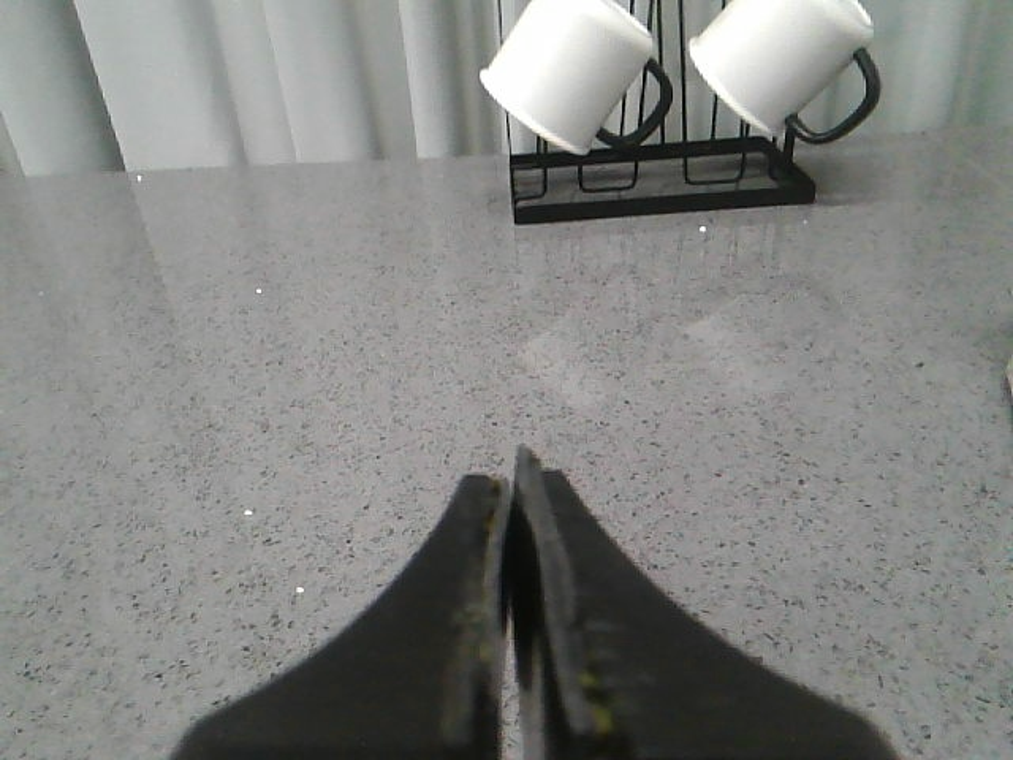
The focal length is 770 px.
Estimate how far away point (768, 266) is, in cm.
50.0
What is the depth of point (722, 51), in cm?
51.9
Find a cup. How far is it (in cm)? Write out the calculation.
Position in the image: (768, 54)
Opposite edges: (698, 71), (876, 71)
Span in the image = 876 - 698 = 178 px
Real span ≈ 11.2 cm
Distance from the camera = focal length × real span / span in the image = 770 × 11.2 / 178 = 48.4 cm
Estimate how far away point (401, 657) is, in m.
0.07
